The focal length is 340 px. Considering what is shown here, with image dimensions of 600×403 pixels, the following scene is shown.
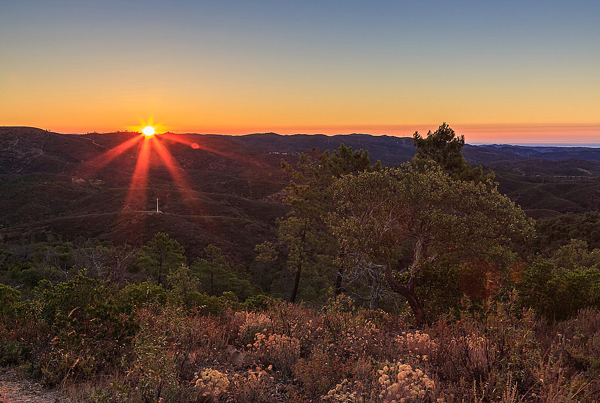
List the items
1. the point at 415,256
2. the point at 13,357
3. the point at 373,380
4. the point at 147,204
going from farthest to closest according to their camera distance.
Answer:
the point at 147,204, the point at 415,256, the point at 13,357, the point at 373,380

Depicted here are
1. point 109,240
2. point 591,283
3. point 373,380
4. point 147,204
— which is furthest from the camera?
point 147,204

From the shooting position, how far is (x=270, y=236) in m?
54.5

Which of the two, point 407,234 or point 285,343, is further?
point 407,234

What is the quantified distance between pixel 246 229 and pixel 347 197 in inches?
1661

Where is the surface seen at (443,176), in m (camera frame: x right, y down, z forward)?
(5.46, -0.95, 12.77)

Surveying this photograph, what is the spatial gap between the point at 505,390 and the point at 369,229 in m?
9.19

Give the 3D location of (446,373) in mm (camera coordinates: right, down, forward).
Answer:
(1968, 2306, 4496)

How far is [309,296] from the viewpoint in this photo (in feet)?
87.5

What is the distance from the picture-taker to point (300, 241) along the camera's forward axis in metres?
21.9

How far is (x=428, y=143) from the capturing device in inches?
851

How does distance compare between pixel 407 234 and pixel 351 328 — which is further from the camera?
pixel 407 234

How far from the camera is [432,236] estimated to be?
12.2 m

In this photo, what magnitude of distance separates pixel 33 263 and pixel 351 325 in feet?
99.1

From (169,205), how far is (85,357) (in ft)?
211

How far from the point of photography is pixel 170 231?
1908 inches

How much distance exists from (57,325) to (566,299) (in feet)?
33.6

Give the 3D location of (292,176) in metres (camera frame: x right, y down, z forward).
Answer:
(-0.51, -1.79, 23.50)

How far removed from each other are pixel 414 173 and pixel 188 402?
11.2 meters

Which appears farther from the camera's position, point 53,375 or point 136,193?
point 136,193

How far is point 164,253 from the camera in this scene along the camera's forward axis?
28641 mm

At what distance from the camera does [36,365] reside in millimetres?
4734

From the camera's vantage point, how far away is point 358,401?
11.7 ft
